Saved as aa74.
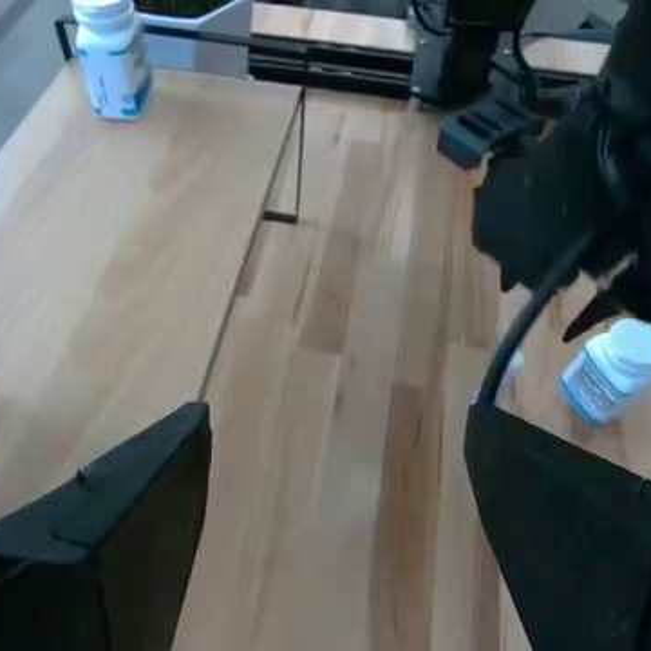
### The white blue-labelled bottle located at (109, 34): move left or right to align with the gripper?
right

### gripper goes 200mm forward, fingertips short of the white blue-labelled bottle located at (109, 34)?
yes

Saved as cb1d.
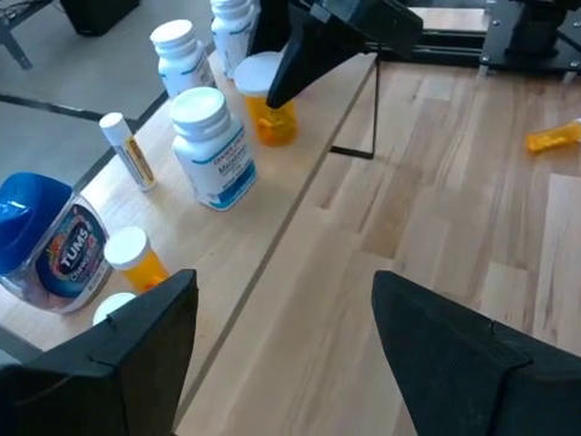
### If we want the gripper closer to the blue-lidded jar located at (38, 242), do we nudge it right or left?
left

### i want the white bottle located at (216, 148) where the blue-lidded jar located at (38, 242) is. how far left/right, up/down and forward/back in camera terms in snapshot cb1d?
102mm to the left / 64mm down / 44mm back

